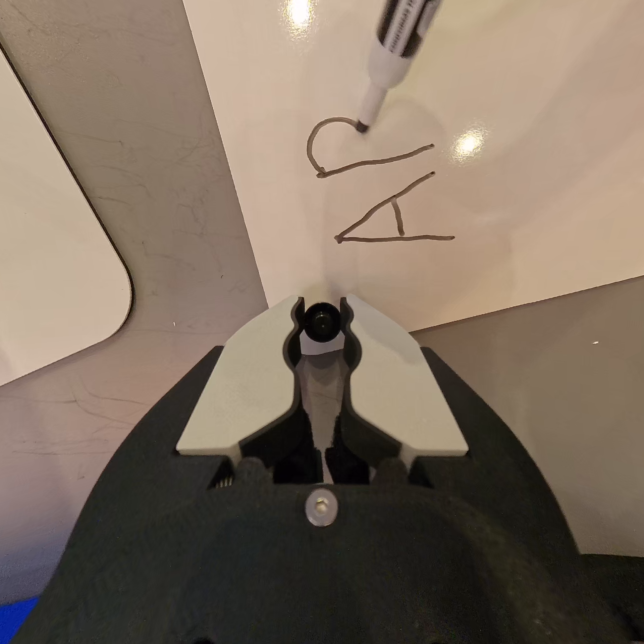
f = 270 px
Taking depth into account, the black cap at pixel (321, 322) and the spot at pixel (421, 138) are 11 centimetres apart.
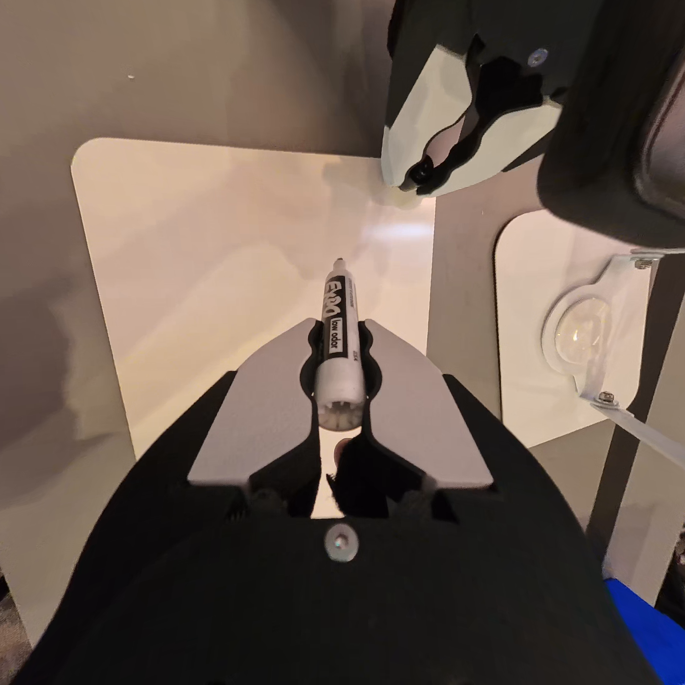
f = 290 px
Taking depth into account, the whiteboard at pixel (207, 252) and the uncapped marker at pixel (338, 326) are 13 centimetres apart.
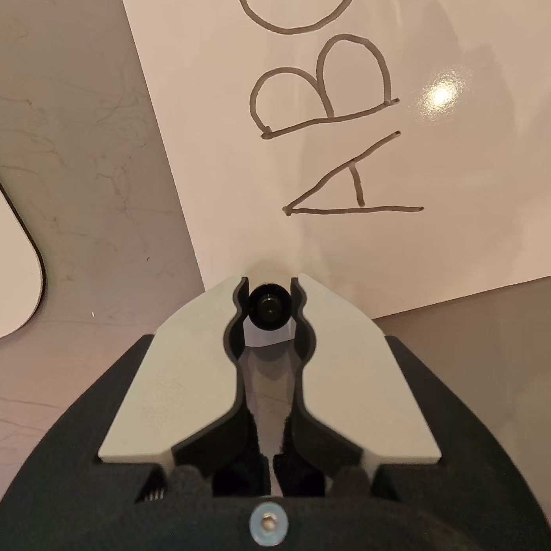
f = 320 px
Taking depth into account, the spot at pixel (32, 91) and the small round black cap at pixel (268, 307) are 13 centimetres apart.
